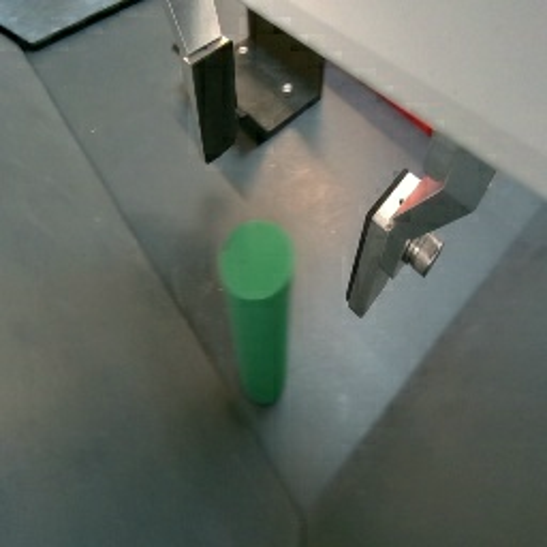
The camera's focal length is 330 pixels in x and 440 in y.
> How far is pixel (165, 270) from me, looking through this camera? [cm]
about 26.8 centimeters
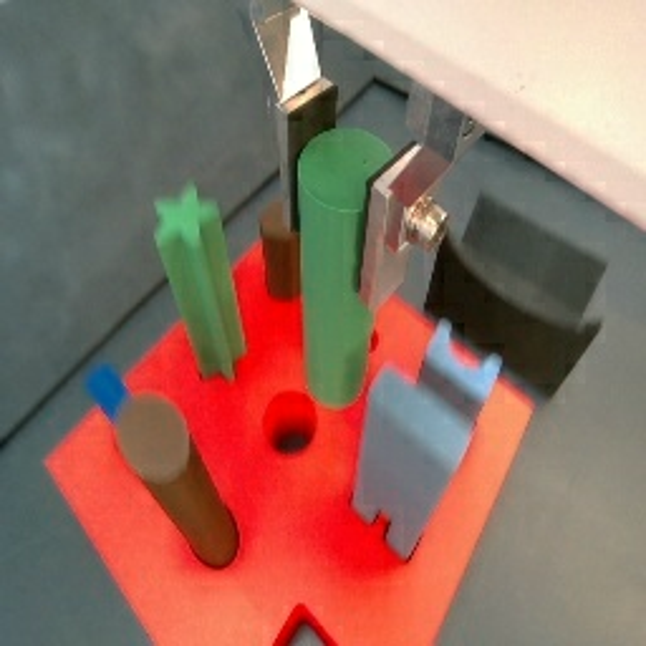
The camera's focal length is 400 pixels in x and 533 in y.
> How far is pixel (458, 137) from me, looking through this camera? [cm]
about 9.0 centimeters
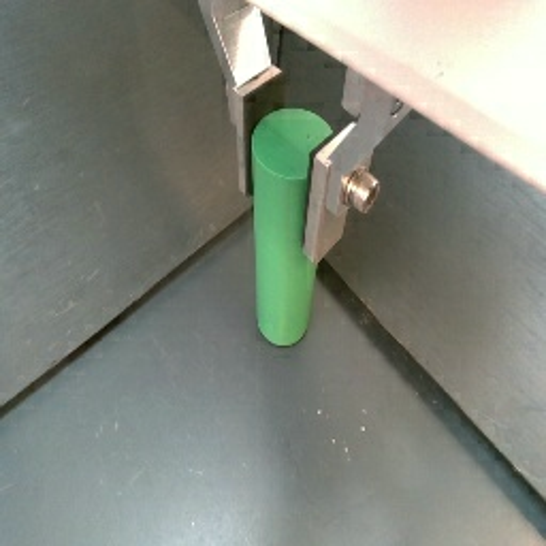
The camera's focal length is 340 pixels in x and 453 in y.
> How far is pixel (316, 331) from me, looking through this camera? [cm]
about 20.9 centimeters
